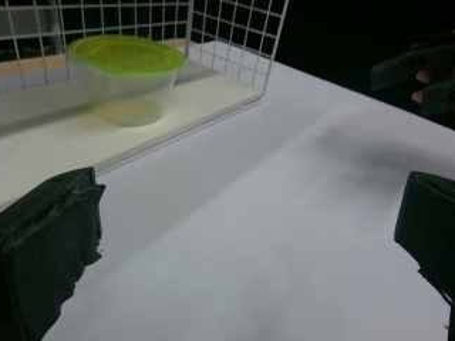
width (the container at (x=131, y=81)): 8 cm
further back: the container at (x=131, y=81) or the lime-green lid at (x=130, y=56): the lime-green lid
